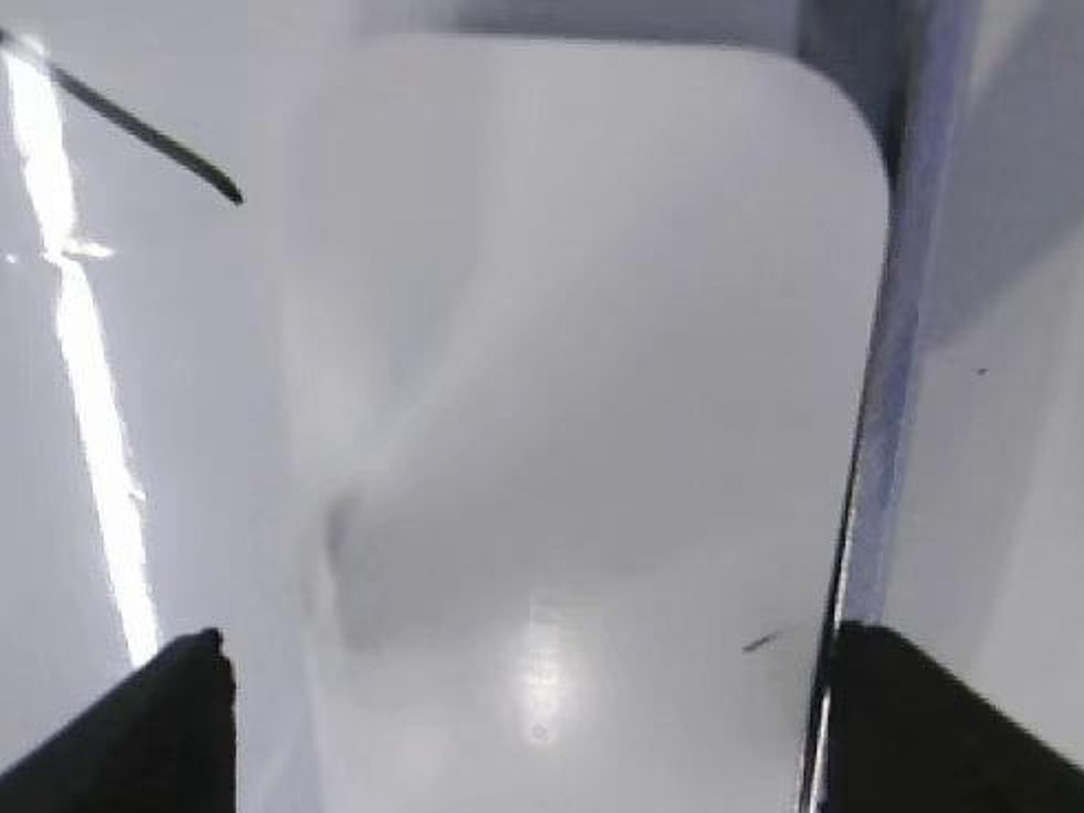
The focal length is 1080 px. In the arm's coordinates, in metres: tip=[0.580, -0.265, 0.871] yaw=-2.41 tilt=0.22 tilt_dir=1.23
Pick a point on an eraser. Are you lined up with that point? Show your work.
Eraser: at (572, 489)
Going straight down, the gripper lands at: (536, 650)
Offset right in the picture ≈ 0.003 m
Offset up in the picture ≈ 0.021 m
Picture right, in the arm's axes = (cos(yaw), sin(yaw)) = (cos(-2.41), sin(-2.41)) = (-0.744, -0.668)
Picture up, in the arm's axes = (-sin(yaw), cos(yaw)) = (0.668, -0.744)
Move = offset right × picture right + offset up × picture up = 0.003 × (-0.744, -0.668) + 0.021 × (0.668, -0.744) = (0.012, -0.018) m
New position = tip + move = (0.580, -0.265) + (0.012, -0.018) = (0.592, -0.283) m
Length of the move = √(0.012² + (-0.018)²) = 0.022 m
Lined up (within 0.02 m)? 0.022 ≥ 0.02, so no
